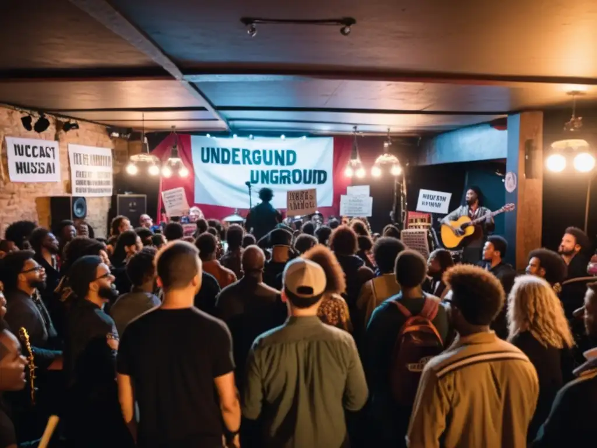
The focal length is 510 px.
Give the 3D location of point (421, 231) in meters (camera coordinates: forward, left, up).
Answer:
(7.41, -1.81, -0.11)

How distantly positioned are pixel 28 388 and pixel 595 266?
18.7 ft

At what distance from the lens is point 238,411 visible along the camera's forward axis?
2562 mm

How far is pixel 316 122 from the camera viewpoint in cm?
980

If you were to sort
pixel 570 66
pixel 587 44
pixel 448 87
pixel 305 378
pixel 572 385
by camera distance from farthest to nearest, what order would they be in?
pixel 448 87 > pixel 570 66 > pixel 587 44 > pixel 305 378 > pixel 572 385

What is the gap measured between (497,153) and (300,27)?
6.24m

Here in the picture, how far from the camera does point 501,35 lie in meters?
3.96

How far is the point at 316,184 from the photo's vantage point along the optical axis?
11.9 metres

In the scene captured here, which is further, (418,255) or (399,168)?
(399,168)

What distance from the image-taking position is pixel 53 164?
8.80 m

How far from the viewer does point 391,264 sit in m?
4.18

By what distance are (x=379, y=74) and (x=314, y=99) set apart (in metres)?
1.76

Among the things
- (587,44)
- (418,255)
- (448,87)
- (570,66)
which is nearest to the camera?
(418,255)

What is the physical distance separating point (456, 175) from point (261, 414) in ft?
36.0

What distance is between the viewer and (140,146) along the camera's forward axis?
11562 mm

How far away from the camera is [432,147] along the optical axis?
1161 centimetres

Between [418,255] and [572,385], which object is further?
[418,255]

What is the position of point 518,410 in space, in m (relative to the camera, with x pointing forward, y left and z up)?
(2.34, -1.02, -0.86)

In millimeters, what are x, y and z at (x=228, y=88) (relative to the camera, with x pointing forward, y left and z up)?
(6293, 874, 1687)

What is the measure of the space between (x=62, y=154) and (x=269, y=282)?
6182 mm

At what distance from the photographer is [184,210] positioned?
10914 millimetres

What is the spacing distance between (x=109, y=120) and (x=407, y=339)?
8493 mm

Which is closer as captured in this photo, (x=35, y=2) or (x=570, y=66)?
(x=35, y=2)
